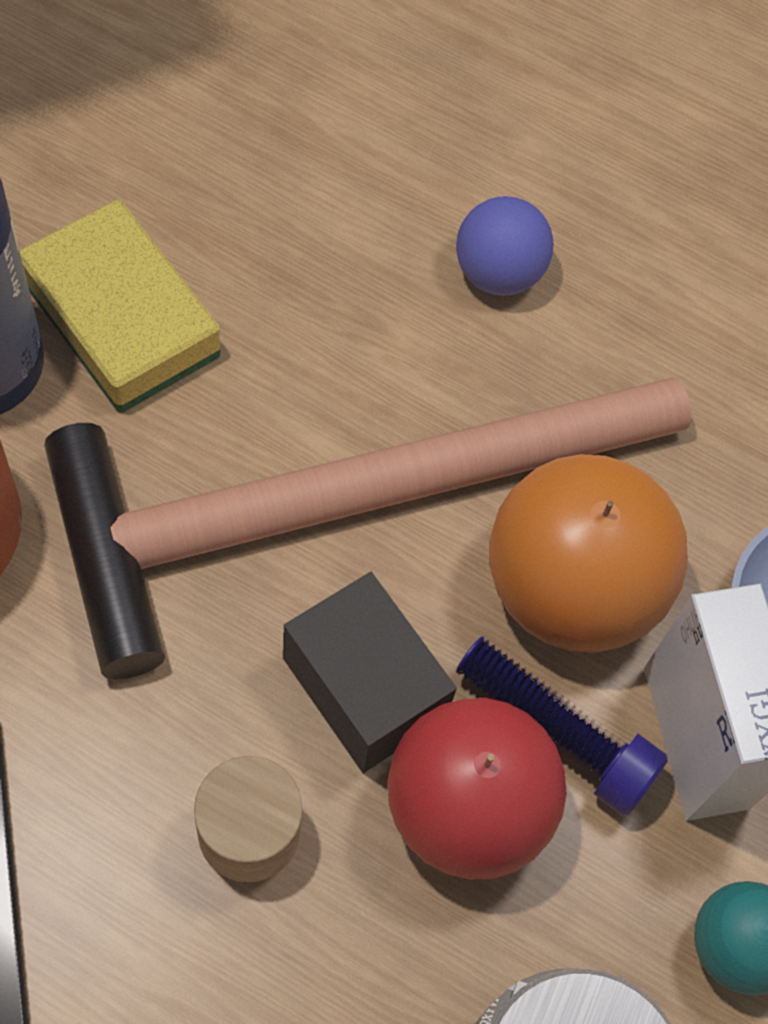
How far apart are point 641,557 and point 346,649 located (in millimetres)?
123

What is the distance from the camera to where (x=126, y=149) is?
0.77 m

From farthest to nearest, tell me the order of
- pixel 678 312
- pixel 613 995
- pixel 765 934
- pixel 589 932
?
pixel 678 312
pixel 589 932
pixel 765 934
pixel 613 995

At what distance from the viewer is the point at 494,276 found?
722 millimetres

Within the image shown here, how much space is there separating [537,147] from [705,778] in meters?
0.34

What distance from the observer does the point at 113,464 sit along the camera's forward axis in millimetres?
685

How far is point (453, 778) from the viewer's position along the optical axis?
1.915 feet

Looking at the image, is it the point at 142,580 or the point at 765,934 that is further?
the point at 142,580

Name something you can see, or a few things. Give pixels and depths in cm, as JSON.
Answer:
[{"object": "hammer", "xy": [304, 499], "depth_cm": 67.2}, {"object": "ball", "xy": [735, 937], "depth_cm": 58.9}]

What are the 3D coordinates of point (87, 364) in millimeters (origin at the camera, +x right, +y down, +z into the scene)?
(-134, -67, 709)

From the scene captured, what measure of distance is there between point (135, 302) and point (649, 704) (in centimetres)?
28.9

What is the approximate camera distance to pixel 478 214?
722mm

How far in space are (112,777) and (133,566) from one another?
0.09m

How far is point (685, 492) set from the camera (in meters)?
0.71

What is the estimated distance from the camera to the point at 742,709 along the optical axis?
22.80 inches

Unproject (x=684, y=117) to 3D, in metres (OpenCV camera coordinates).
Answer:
(0.155, -0.203, 0.806)

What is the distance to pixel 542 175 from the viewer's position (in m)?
0.78

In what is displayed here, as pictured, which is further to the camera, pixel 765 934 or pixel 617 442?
pixel 617 442
